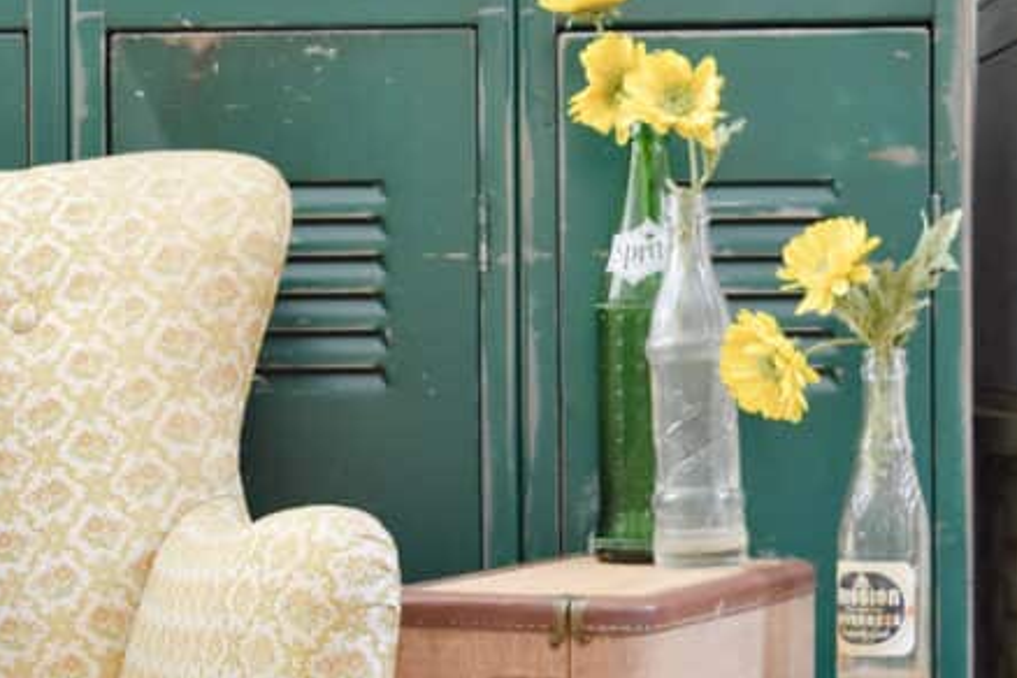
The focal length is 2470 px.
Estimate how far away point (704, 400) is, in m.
1.803
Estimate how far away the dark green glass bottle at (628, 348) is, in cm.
190.0
